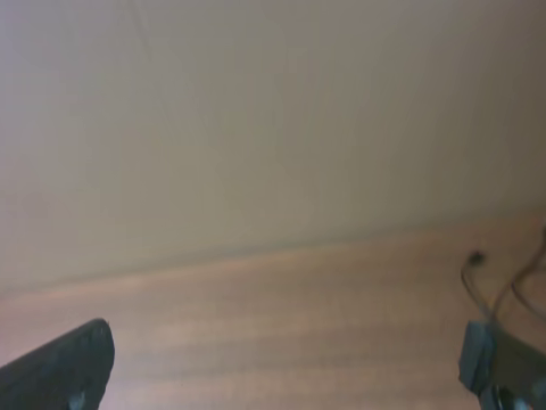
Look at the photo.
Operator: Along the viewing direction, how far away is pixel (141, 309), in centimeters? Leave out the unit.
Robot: 60.9
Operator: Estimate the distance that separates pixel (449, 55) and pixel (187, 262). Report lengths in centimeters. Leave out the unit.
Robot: 54.2
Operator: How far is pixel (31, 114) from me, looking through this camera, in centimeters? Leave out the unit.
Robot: 57.8
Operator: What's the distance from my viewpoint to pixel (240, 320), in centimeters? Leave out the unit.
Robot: 52.5
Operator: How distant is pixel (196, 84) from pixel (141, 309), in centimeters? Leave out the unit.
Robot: 36.4
